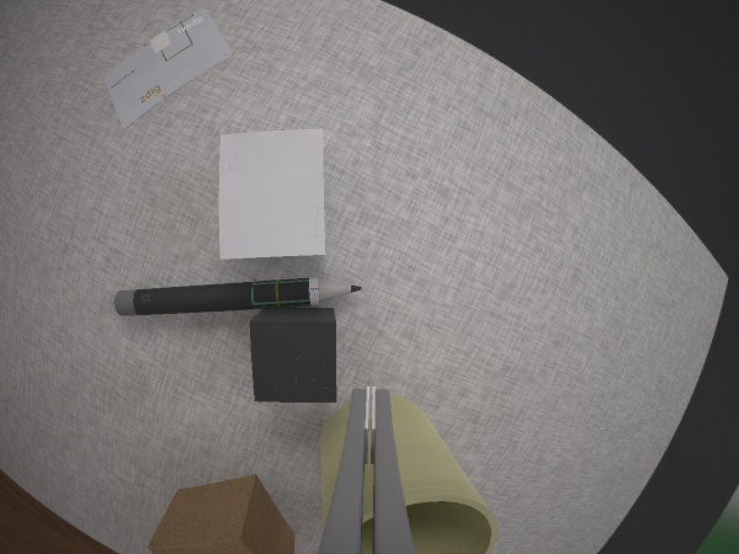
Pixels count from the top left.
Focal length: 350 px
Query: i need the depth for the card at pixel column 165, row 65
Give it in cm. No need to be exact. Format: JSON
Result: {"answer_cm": 17}
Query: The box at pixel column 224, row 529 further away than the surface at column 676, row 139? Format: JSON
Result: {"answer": false}
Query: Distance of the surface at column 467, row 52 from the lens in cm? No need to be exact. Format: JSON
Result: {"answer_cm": 20}
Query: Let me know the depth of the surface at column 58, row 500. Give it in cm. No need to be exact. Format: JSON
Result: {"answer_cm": 18}
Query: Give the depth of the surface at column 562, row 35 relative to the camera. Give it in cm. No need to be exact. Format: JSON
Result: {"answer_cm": 95}
